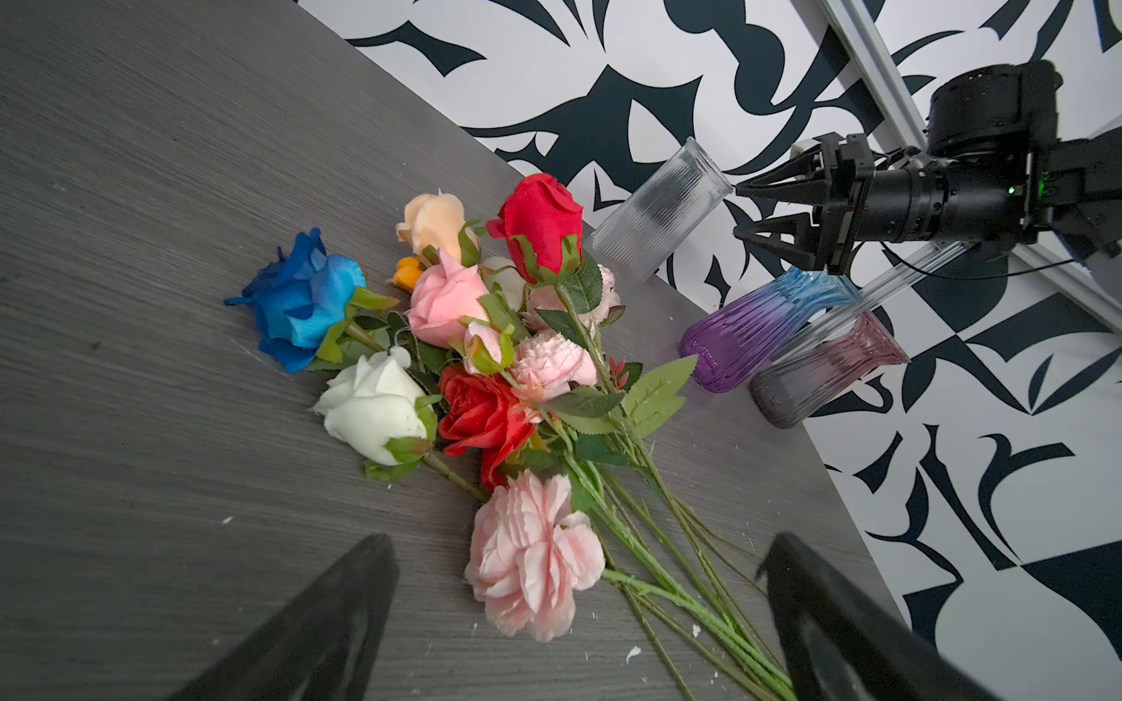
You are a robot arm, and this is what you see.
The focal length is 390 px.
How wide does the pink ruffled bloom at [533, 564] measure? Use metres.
0.069
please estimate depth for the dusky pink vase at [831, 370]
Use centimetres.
63.3
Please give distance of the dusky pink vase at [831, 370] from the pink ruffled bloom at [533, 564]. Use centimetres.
61.6
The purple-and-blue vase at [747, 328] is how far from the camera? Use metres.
0.540
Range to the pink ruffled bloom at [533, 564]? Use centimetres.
19.8
